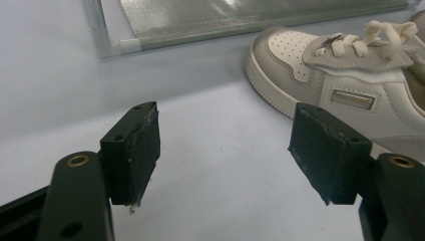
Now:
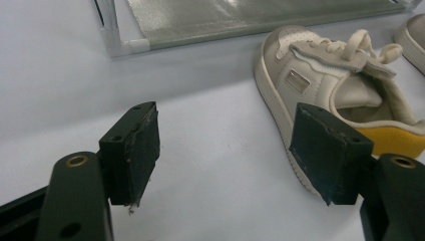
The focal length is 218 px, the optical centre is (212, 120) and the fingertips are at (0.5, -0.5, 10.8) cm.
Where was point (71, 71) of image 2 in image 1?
[59, 73]
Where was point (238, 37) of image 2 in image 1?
[233, 36]
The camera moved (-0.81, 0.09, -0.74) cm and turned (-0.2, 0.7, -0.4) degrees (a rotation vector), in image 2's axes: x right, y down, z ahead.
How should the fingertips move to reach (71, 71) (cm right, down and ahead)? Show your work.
Match in image 1: (59, 73)
Lens distortion: small
Without the rotation = (59, 73) rotated by (0.2, -0.7, 0.4) degrees = (55, 71)
Parallax in x = 55 - 71 = -16 px
Pixels from centre = 55 - 212 = -157 px
Depth = (focal length * move right - pixels from centre * move ahead) / parallax = (218 * (-0.81) - (-157) * (-0.74)) / (-16) = (-176.58 - 116.18) / (-16) = -292.76 / (-16) = 18.3 cm
Right of the camera = (x - centre x) * depth / focal length = (71 - 212) * 18.3 / 218 = -11.8 cm
Down from the camera = (y - centre y) * depth / focal length = (71 - 120) * 18.3 / 218 = -4.1 cm
Offset = (right, down, depth) - fingertips = (-11.8, -4.1, 18.3) - (0.5, -0.5, 10.8) = (-12.3, -3.6, 7.5) cm
Between the fingers? no
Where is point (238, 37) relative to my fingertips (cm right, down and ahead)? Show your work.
Match in image 1: (233, 36)
Lens distortion: small
Without the rotation = (233, 36) rotated by (0.2, -0.7, 0.4) degrees = (231, 35)
Parallax in x = 231 - 238 = -7 px, too small to triangulate
Estimated depth ≈ 24.1 cm
Right of the camera = (x - centre x) * depth / focal length = (238 - 212) * 24.1 / 218 = 2.9 cm
Down from the camera = (y - centre y) * depth / focal length = (37 - 120) * 24.1 / 218 = -9.2 cm
Offset = (right, down, depth) - fingertips = (2.9, -9.2, 24.1) - (0.5, -0.5, 10.8) = (2.4, -8.7, 13.3) cm
Between the fingers? no
